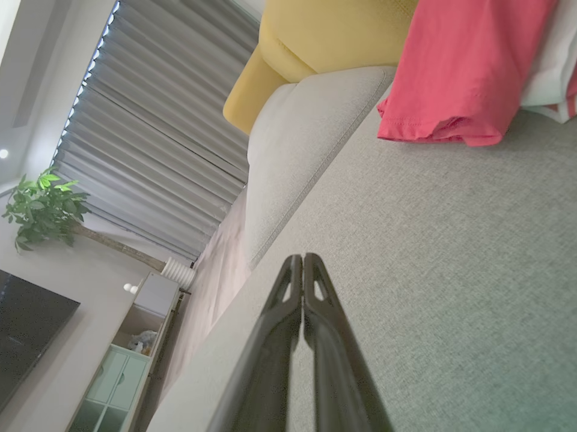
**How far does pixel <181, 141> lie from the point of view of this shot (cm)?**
~352.7 centimetres

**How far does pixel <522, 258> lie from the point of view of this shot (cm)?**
~13.1 centimetres

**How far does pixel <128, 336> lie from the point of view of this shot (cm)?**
~265.6 centimetres

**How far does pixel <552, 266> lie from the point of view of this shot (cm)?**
~11.9 centimetres

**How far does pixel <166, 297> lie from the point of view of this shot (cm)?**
~285.4 centimetres

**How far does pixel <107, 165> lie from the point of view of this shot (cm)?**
~355.7 centimetres

